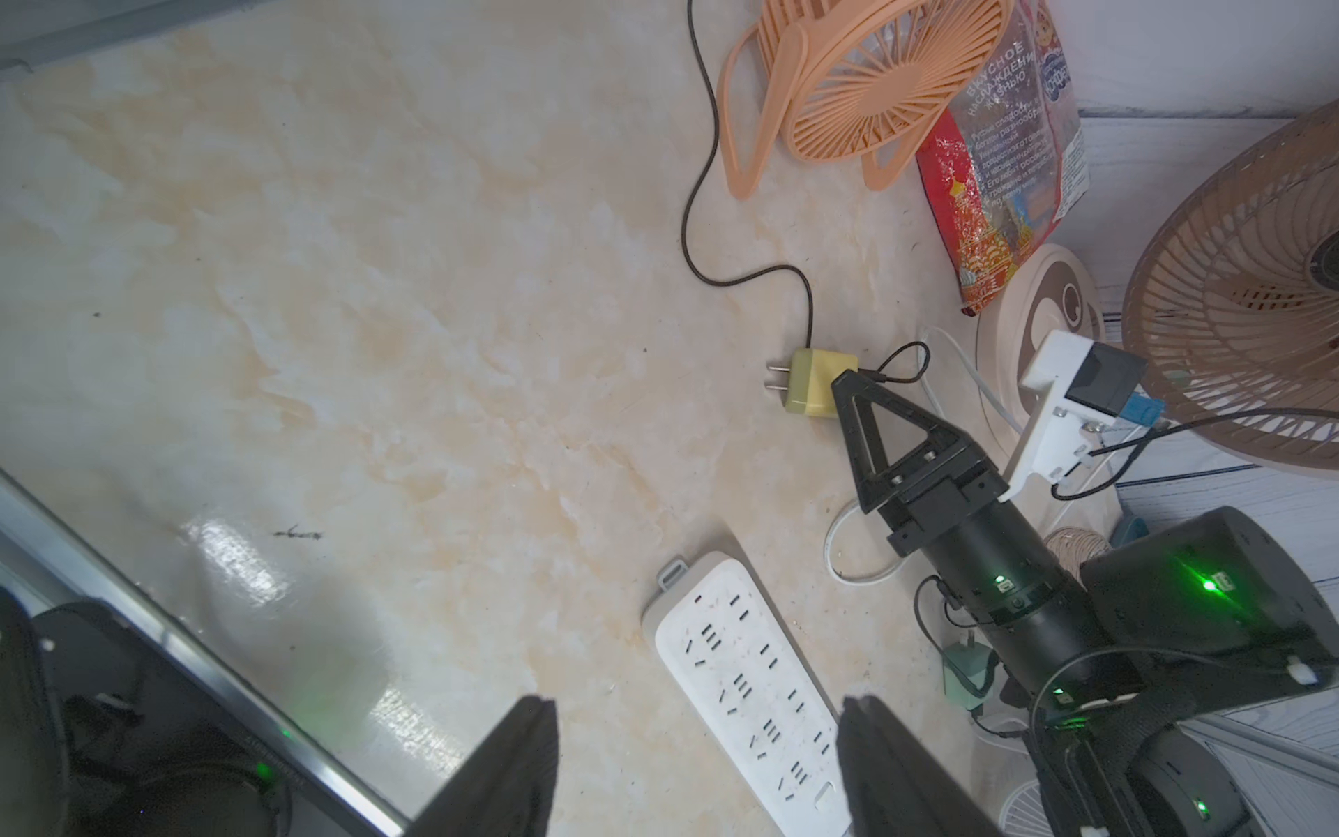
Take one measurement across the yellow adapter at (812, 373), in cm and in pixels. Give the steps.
Physical size ≈ 4.3 cm
Endpoints: (806, 415), (816, 349)
Size in pixels = √((816 − 806)² + (415 − 349)²) = 67 px
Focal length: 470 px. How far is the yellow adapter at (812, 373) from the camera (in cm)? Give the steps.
Distance from the camera = focal length × physical size ÷ size in pixels = 470 × 4.3 ÷ 67 = 30.2 cm
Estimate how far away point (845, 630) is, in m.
0.380
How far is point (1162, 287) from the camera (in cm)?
36.9
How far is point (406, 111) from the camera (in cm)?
23.6
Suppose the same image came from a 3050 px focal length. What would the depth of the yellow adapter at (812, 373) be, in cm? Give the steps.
Distance from the camera = focal length × physical size ÷ size in pixels = 3050 × 4.3 ÷ 67 = 195.7 cm
